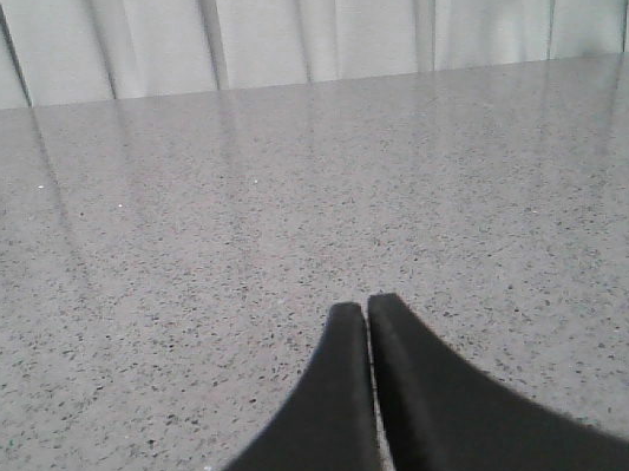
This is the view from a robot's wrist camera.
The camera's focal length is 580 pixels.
Q: Estimate how far from the lens the surface at (567, 222) is. [cm] Format: JSON
A: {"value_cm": 34}
Q: Do you think the surface at (585, 292) or the surface at (146, 240) is closer to the camera? Format: JSON
A: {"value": "surface at (585, 292)"}
Q: Which of the two, the surface at (43, 8) or the surface at (493, 308), is further from the camera? Format: JSON
A: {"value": "surface at (43, 8)"}
Q: Taking depth into account, what's the distance between the surface at (335, 293) and the surface at (493, 308)? [cm] Format: JSON
A: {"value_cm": 8}
Q: What's farther from the viewpoint: the surface at (13, 407) or the surface at (335, 293)? Format: JSON
A: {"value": "surface at (335, 293)"}
Q: Estimate how far the surface at (585, 292) lies from the surface at (13, 407) in the physical scene. [cm] Format: JSON
A: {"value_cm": 26}
